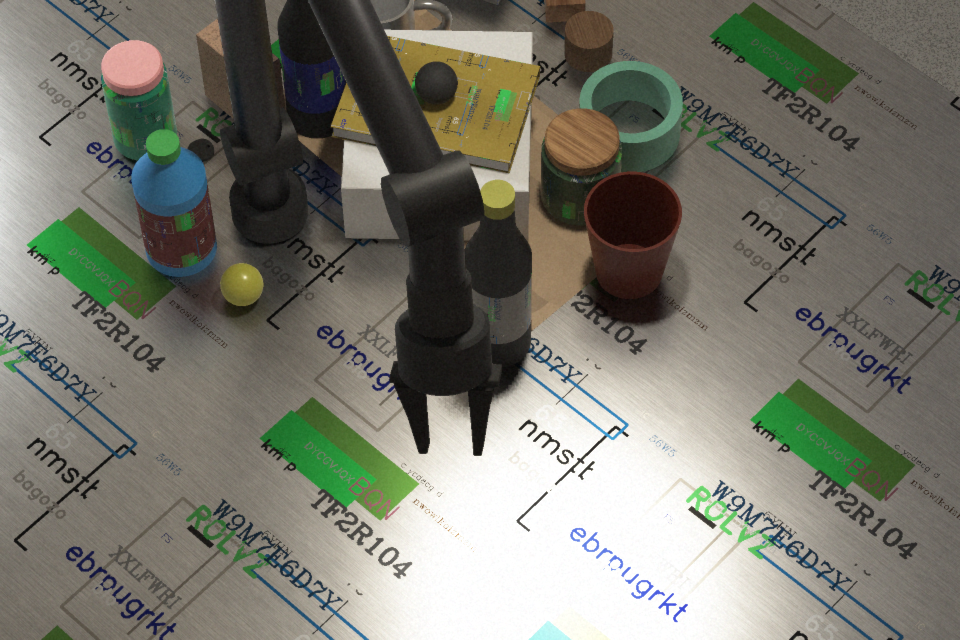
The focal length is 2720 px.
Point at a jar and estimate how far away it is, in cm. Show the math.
Position in the image: (577, 161)
Edge pixels: (581, 108), (581, 224)
Apparent span = 224 - 108 = 116 px
Actual span ≈ 11.1 cm
Depth = focal length × actual span / apparent span = 2720 × 11.1 / 116 = 260.3 cm
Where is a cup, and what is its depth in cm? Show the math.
Position in the image: (631, 231)
Edge pixels: (633, 172), (633, 298)
Apparent span = 298 - 172 = 126 px
Actual span ≈ 11.8 cm
Depth = focal length × actual span / apparent span = 2720 × 11.8 / 126 = 254.7 cm
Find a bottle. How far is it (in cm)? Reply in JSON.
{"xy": [502, 274], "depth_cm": 237.2}
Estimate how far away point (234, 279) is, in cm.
250.4
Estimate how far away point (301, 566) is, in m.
2.38
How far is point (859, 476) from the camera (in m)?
2.43
